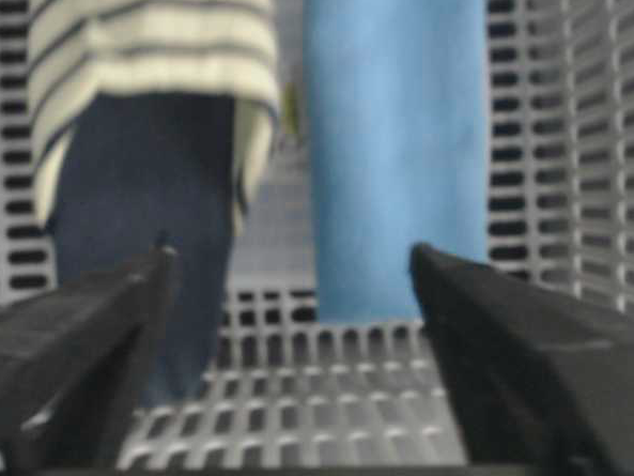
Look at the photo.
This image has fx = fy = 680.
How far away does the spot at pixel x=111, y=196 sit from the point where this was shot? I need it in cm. Approx. 33.5 cm.
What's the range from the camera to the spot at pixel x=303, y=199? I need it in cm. Approx. 37.2 cm.
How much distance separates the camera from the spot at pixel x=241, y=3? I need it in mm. Approx. 290 mm.
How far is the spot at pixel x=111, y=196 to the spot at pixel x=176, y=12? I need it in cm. Approx. 9.9 cm.
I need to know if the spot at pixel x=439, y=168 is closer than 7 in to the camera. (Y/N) N.
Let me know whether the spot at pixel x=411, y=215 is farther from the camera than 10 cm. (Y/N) Y.
